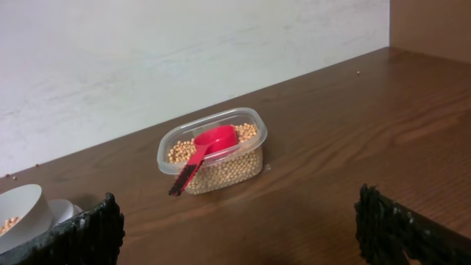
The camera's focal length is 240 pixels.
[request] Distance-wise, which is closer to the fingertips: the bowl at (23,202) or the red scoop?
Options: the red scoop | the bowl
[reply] the red scoop
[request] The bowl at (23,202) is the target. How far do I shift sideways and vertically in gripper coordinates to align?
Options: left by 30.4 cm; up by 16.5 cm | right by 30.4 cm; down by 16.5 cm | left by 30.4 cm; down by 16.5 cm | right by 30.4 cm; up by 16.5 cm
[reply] left by 30.4 cm; down by 16.5 cm
